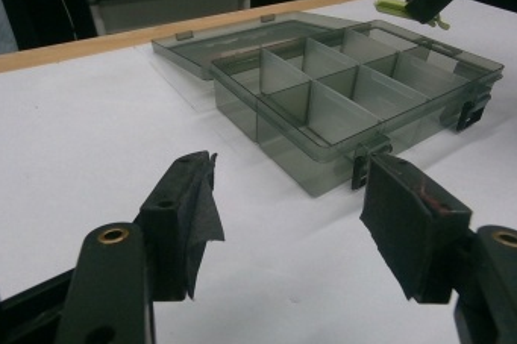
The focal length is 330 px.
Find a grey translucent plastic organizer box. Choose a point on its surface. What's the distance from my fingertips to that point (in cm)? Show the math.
Where the fingertips would meet: at (284, 184), depth ≈ 11.4 cm
Grey translucent plastic organizer box: at (335, 96), depth ≈ 22.3 cm
Forward = object depth - fingertip depth = 22.3 - 11.4 = 10.9 cm
Right of the fingertips ≈ 4.4 cm
Down from the fingertips ≈ -5.3 cm
Total distance = √(forward² + right² + down²) = √(10.9² + 4.4² + (-5.3)²) = 12.9 cm
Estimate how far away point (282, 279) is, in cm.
16.7
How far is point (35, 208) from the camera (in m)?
0.20
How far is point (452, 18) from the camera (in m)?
0.46
